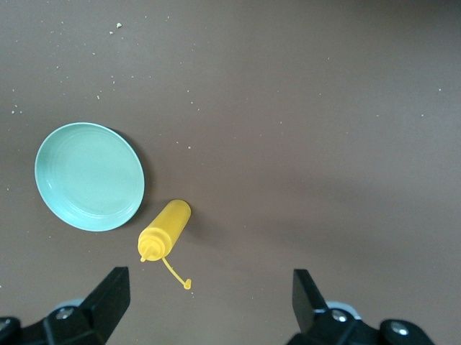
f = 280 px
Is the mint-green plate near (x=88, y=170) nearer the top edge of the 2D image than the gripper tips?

Yes

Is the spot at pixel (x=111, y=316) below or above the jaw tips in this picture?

Below

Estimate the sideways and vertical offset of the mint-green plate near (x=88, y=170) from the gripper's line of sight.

24.7 cm to the left / 2.6 cm up

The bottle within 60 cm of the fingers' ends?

Yes

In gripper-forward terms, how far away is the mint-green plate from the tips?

34.9 cm

